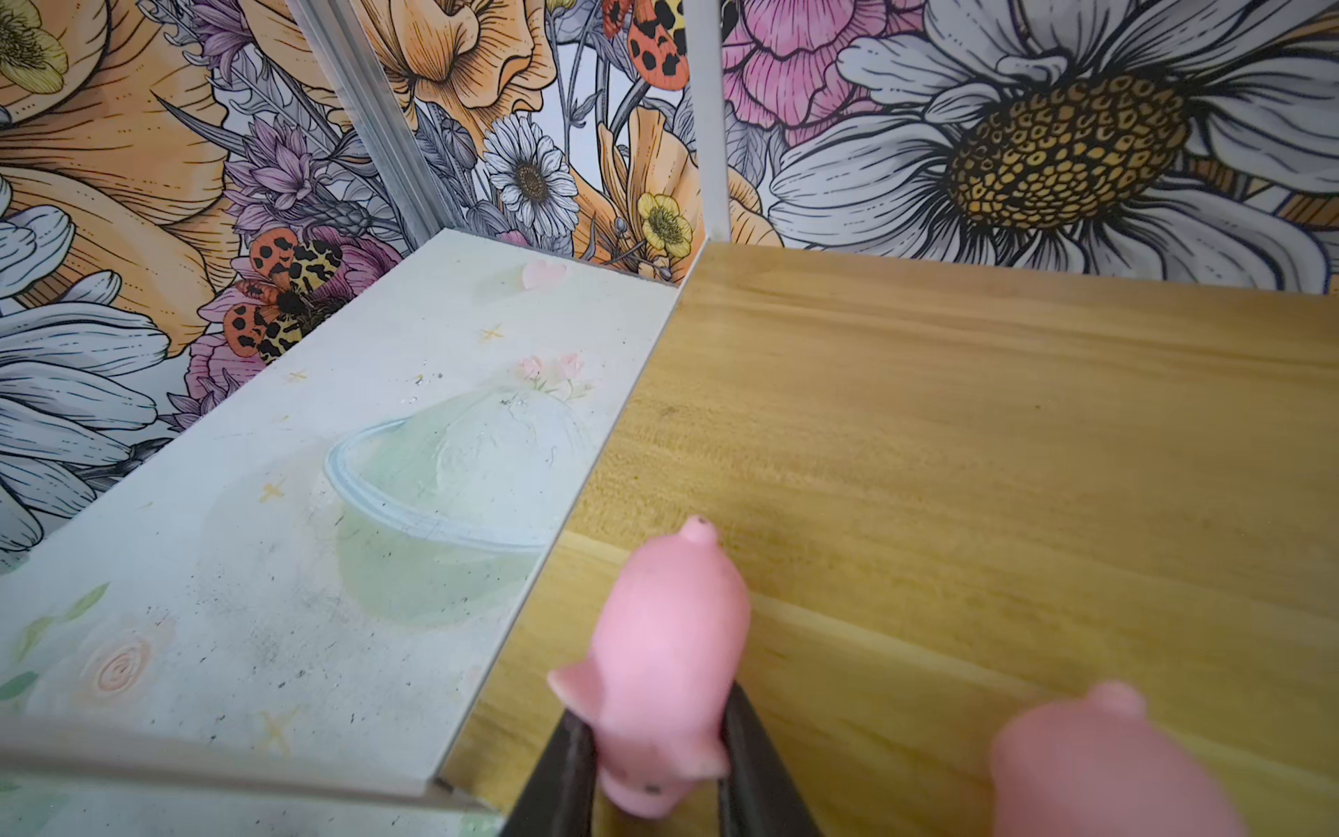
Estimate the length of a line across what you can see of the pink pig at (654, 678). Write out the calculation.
Physical span: about 3.2 cm
Edges: (581, 718), (748, 628)
Span in pixels = sqrt((748 - 581)^2 + (718 - 628)^2) = 190 px
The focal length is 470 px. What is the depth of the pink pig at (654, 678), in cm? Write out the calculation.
Distance = focal length * physical span / span in pixels = 470 * 3.2 / 190 = 7.9 cm
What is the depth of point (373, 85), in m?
0.511
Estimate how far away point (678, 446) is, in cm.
14.4
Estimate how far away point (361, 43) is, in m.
0.487
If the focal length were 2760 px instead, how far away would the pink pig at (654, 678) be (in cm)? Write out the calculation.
Distance = focal length * physical span / span in pixels = 2760 * 3.2 / 190 = 46.5 cm
